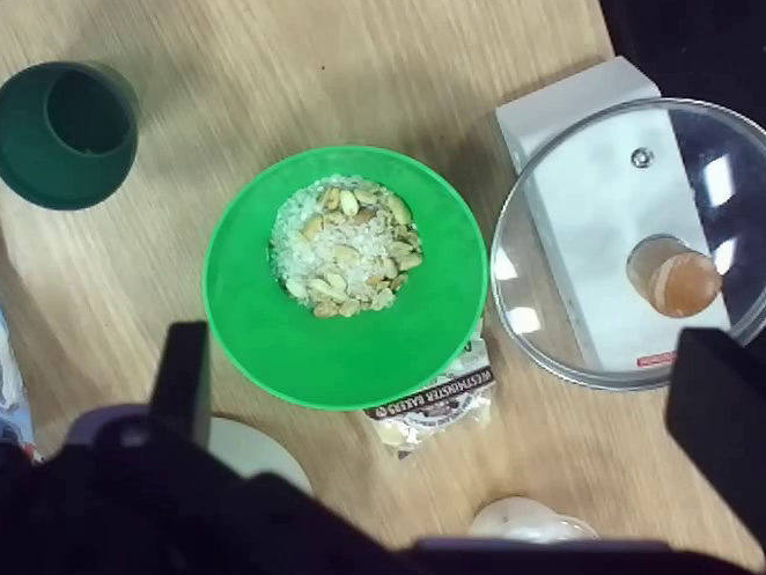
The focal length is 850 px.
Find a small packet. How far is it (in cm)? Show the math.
Location: (446, 399)
Opposite edges: (387, 444), (490, 369)
Size in the image = sqrt((490 - 387)**2 + (444 - 369)**2) = 127 px
Real size ~ 8.5 cm
Depth = focal length * real size / size in the image = 850 * 8.5 / 127 = 56.9 cm
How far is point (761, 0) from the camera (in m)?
1.34
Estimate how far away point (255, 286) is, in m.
0.52
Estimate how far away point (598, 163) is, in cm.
47.0
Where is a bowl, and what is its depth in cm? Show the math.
Location: (345, 370)
Opposite edges: (203, 278), (487, 278)
Size in the image = 487 - 203 = 284 px
Real size ~ 16.1 cm
Depth = focal length * real size / size in the image = 850 * 16.1 / 284 = 48.2 cm
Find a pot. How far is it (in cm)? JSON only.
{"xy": [256, 450], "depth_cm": 56.6}
